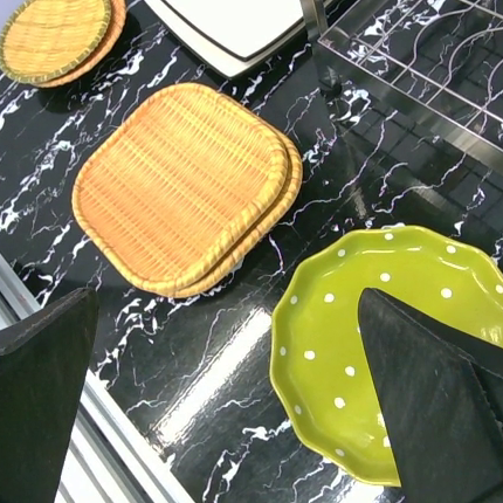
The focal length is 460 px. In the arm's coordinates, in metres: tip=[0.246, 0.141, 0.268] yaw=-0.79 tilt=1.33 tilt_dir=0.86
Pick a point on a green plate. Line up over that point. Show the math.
Green plate: at (445, 277)
Going straight down, the gripper lands at: (334, 389)
Error right in the picture ≈ 0.097 m
Error up in the picture ≈ 0.079 m
Picture right, in the arm's axes = (cos(yaw), sin(yaw)) = (cos(-0.79), sin(-0.79)) = (0.704, -0.710)
Picture up, in the arm's axes = (-sin(yaw), cos(yaw)) = (0.710, 0.704)
Move = error right × picture right + error up × picture up = 0.097 × (0.704, -0.710) + 0.079 × (0.710, 0.704) = (0.124, -0.013) m
Target = tip + move = (0.246, 0.141) + (0.124, -0.013) = (0.370, 0.128) m
Length of the move = √(0.124² + (-0.013)²) = 0.125 m
Lined up before the move (within 0.02 m)? 0.125 ≥ 0.02, so no
